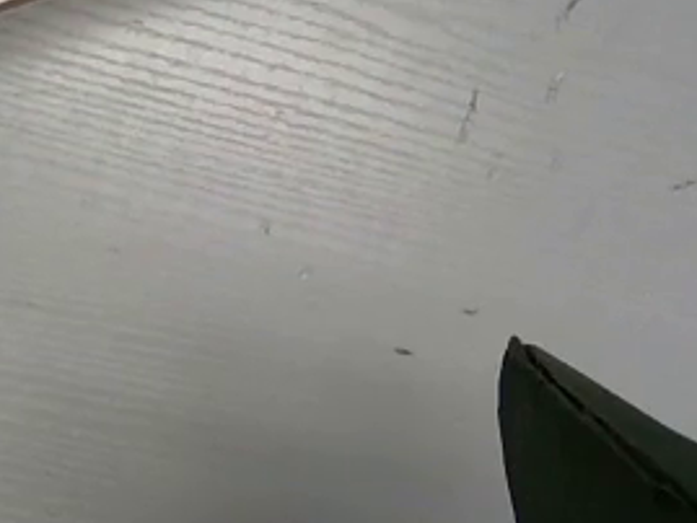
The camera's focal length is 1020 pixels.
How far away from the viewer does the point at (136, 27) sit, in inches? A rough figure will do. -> 11 in.
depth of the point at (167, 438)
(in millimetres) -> 287 mm.
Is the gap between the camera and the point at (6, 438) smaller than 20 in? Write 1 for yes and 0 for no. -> 1
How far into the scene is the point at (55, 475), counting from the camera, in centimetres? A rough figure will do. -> 29 cm.
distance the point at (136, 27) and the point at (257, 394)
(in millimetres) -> 110 mm.
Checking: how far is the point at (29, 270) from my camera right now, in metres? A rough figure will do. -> 0.28 m.
